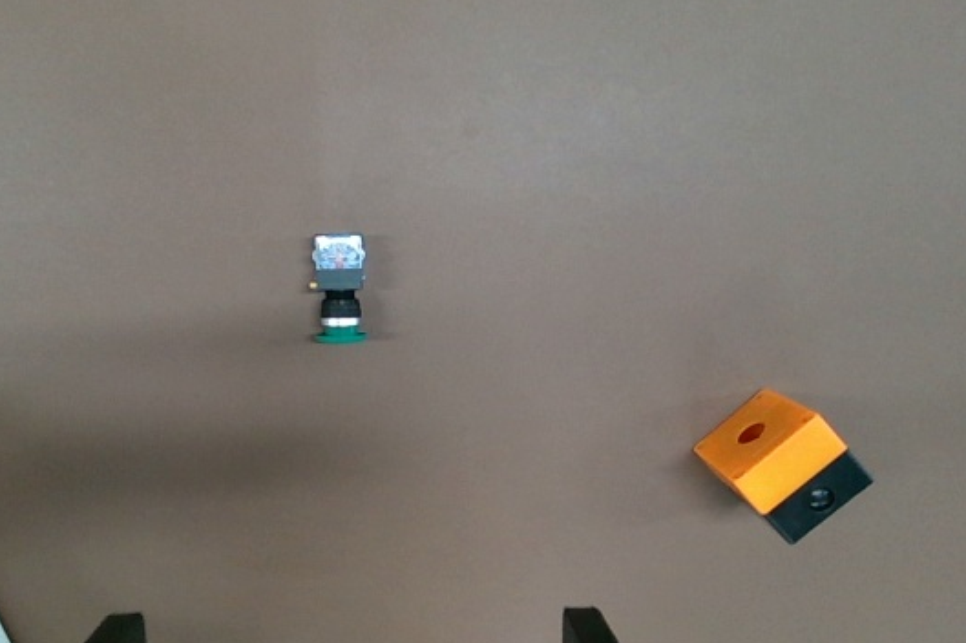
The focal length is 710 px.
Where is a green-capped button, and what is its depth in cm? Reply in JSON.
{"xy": [342, 298], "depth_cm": 50.7}
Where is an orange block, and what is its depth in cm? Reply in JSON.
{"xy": [782, 463], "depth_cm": 47.4}
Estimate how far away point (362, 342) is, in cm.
53.6
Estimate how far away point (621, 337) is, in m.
0.53
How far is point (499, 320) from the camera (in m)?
0.53
